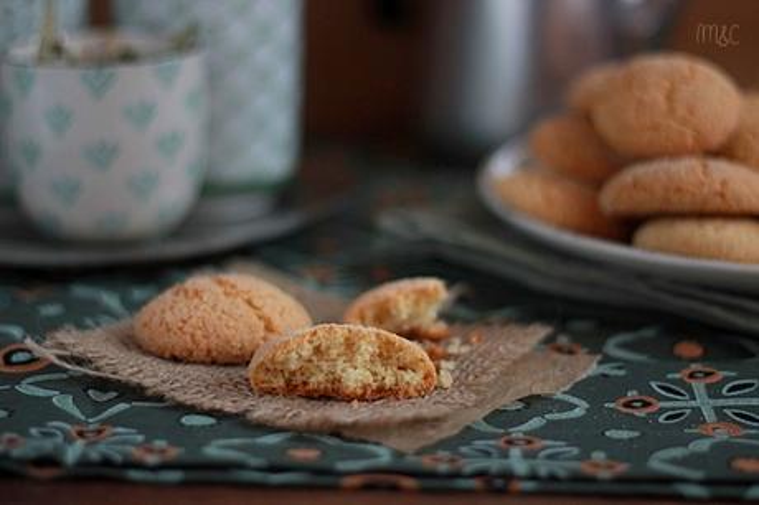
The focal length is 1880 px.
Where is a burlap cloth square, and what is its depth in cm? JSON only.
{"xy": [370, 423], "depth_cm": 56.7}
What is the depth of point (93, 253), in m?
0.719
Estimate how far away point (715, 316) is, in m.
0.650
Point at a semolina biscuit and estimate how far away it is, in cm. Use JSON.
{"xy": [342, 365], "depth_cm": 59.1}
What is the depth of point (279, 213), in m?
0.783
